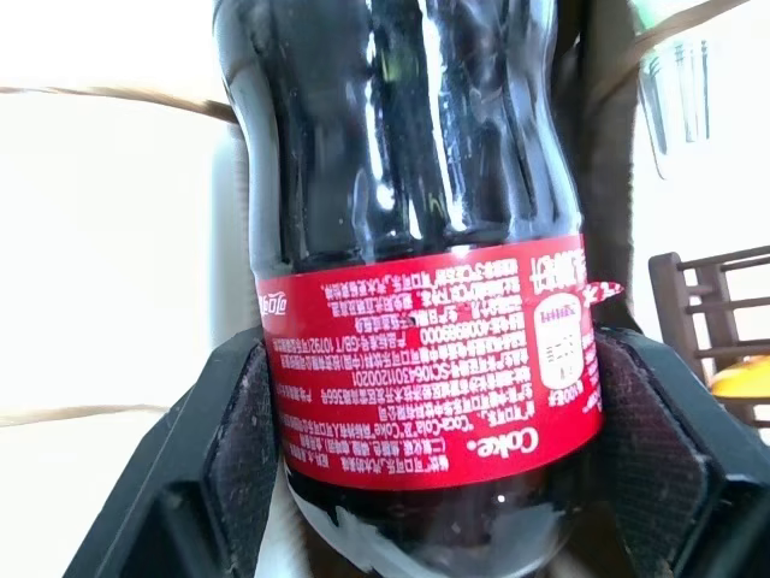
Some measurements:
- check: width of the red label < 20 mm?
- no
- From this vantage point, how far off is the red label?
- ~63 mm
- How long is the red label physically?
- ~53 mm
